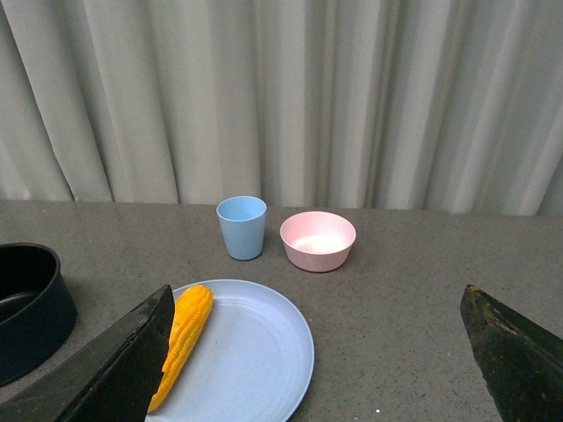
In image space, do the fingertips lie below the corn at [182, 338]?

No.

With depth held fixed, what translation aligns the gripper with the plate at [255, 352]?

Left by 0.040 m, then down by 0.275 m.

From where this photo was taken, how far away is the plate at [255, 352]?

0.410 m.

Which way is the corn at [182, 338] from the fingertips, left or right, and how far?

Left by 0.117 m.

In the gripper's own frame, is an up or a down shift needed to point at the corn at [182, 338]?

Down.

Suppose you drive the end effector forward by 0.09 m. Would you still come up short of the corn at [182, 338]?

Yes.

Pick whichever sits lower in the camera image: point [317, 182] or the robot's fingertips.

The robot's fingertips.

